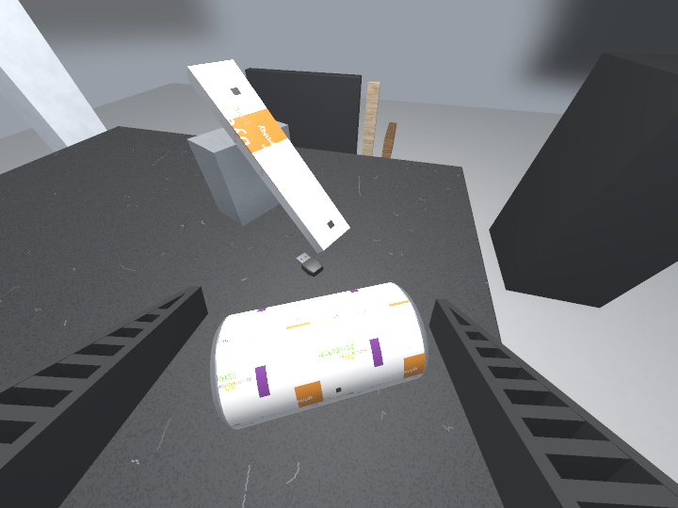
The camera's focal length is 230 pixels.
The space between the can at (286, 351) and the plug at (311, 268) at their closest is 54 mm.
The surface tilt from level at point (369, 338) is 23 degrees.
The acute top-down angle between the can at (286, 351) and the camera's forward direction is 76 degrees.
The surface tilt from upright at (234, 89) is 48 degrees.
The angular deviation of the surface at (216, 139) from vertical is 90 degrees.
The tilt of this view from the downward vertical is 42 degrees.
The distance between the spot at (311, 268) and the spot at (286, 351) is 116 mm.
